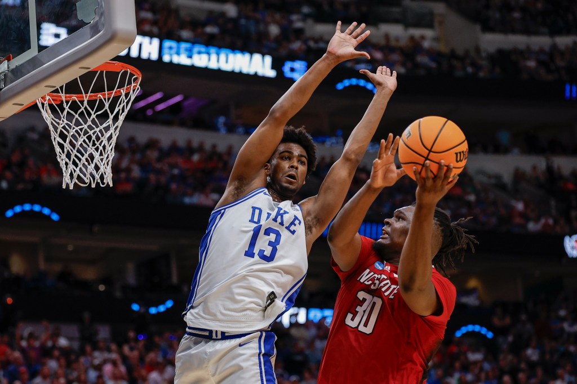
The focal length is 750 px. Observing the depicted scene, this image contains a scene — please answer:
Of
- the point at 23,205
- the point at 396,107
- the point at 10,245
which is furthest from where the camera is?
the point at 396,107

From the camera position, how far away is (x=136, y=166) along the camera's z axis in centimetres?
1703

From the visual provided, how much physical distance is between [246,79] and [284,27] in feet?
9.17

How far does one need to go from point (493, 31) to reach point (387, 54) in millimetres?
5229

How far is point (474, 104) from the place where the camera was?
24.0 meters

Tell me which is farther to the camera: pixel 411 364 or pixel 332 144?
pixel 332 144

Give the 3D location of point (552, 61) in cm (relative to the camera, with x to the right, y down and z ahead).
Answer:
(873, -433, 2483)

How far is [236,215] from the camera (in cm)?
394

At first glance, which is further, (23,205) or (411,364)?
(23,205)

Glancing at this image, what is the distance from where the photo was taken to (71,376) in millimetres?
11203

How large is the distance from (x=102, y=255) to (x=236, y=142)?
5038 mm

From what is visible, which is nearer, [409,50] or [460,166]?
[460,166]

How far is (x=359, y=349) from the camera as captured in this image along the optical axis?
4238 millimetres

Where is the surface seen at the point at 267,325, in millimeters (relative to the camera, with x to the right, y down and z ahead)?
(-108, 679, 3822)

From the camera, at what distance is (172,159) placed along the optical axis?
1830 centimetres

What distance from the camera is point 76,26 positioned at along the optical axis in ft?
13.6

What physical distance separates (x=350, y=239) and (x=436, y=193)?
102 cm

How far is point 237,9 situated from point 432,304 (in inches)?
777

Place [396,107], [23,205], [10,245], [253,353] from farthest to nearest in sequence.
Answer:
1. [396,107]
2. [10,245]
3. [23,205]
4. [253,353]

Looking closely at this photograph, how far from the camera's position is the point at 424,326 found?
4195 millimetres

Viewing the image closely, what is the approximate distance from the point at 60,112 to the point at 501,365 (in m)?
12.6

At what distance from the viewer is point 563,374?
49.8 ft

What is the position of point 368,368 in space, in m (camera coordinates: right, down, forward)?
(0.44, 0.99, 4.19)
